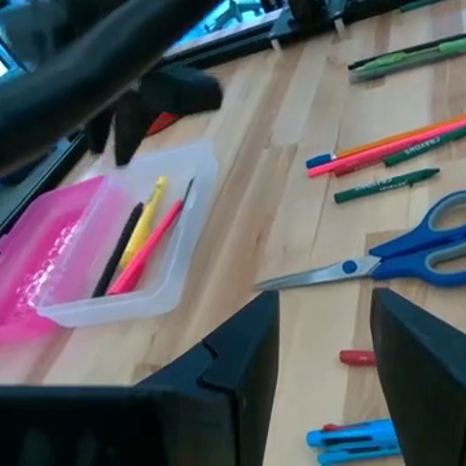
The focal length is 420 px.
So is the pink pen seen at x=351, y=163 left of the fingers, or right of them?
Right.

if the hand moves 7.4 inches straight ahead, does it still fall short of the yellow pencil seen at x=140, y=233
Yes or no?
Yes.

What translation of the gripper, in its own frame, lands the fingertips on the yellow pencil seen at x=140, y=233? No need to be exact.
6 inches to the left, 3 inches down and 12 inches forward.

